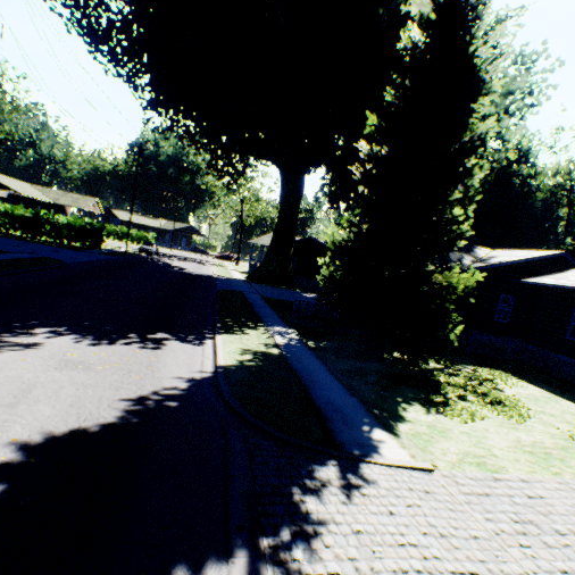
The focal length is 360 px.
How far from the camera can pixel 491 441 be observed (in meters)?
7.84

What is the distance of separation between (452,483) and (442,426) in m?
2.61

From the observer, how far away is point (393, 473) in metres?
5.57

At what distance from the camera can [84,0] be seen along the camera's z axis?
31.1 m

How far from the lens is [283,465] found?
5.26 m

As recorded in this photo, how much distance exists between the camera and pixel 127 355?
883 cm

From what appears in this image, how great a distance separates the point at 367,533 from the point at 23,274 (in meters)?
18.6

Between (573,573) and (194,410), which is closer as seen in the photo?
(573,573)

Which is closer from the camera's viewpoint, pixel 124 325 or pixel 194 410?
pixel 194 410

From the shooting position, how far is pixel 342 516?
170 inches

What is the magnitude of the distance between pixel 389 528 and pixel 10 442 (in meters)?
4.93

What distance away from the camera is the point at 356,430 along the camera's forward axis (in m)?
6.82

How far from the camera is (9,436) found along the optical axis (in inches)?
187

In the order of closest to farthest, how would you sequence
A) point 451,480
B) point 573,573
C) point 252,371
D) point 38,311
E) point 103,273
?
point 573,573, point 451,480, point 252,371, point 38,311, point 103,273

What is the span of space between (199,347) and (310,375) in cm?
346

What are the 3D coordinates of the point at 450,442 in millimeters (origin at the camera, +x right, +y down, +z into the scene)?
(3406, 3253, 7324)

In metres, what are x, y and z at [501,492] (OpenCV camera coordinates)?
(3.53, 3.39, 5.71)

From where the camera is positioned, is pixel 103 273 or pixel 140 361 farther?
pixel 103 273

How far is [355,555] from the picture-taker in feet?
12.3

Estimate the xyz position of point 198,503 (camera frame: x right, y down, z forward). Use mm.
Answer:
(-1049, 2561, 4136)

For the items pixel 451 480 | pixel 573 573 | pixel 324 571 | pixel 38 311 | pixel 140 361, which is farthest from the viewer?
pixel 38 311

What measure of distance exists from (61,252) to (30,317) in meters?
22.0

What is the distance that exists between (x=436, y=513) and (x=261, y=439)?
9.19 ft
